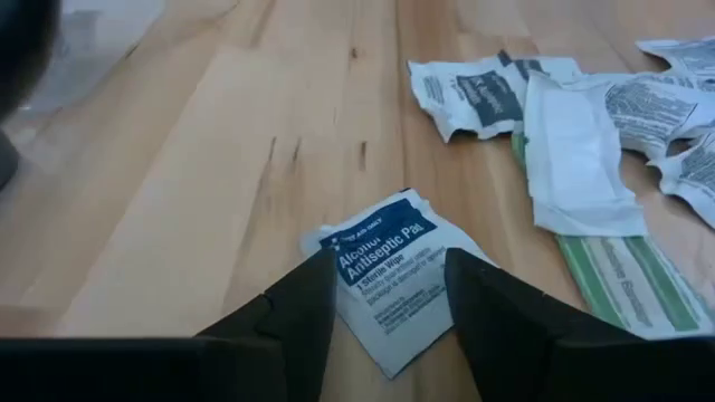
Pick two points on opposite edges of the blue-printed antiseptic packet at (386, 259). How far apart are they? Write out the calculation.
Actual size ≈ 4.7 cm
Edges: (351, 218), (448, 329)
Size in the image = sqrt((448 - 351)^2 + (329 - 218)^2) = 147 px
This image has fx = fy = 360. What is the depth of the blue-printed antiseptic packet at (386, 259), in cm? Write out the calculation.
Distance from the camera = focal length * actual size / size in the image = 360 * 4.7 / 147 = 11.5 cm
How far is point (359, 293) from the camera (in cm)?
10.9
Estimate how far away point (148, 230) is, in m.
0.121
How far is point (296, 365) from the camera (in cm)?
6.5
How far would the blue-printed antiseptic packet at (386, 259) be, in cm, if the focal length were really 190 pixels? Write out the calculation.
Distance from the camera = focal length * actual size / size in the image = 190 * 4.7 / 147 = 6.1 cm
